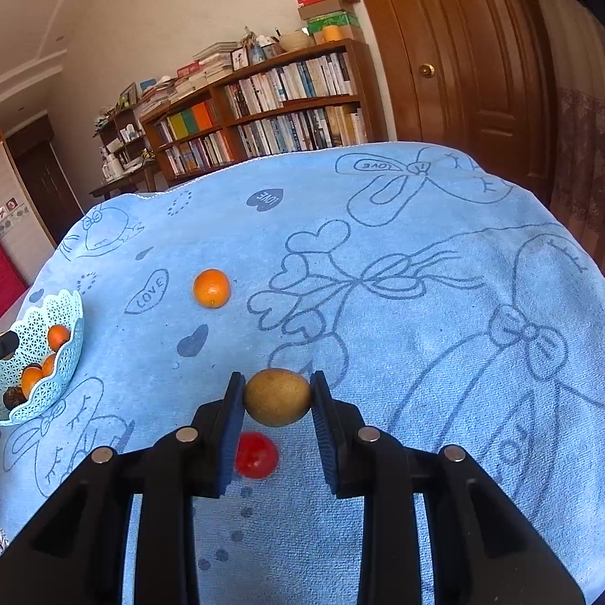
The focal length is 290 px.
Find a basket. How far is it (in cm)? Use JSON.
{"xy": [66, 307], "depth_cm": 32.4}
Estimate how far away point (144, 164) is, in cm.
183.2
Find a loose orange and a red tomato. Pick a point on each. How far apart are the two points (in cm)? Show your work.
Loose orange: pixel (211, 288), depth ≈ 26.8 cm
Red tomato: pixel (256, 455), depth ≈ 14.6 cm
Gap across the image ≈ 11.3 cm
Depth gap = 26.8 − 14.6 = 12.2 cm
Distance = √(gap across the image² + depth gap²) = √(11.3² + 12.2²) = 16.6 cm
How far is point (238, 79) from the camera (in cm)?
116.0
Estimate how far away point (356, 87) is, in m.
0.93
